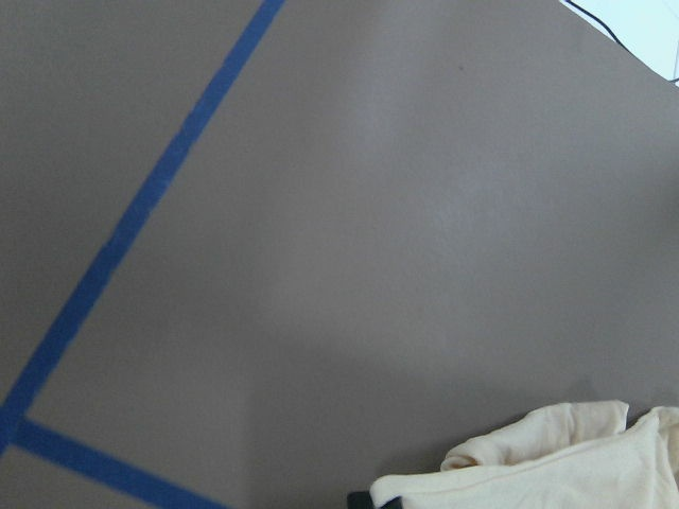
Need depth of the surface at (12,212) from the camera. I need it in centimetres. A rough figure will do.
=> about 21 centimetres
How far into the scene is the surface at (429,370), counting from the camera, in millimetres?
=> about 257 millimetres
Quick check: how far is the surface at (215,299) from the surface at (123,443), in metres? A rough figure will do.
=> about 0.07 metres
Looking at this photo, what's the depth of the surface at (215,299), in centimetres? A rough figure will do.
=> about 23 centimetres
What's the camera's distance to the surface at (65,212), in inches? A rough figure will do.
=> about 8 inches
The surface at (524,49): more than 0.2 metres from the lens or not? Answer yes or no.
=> yes
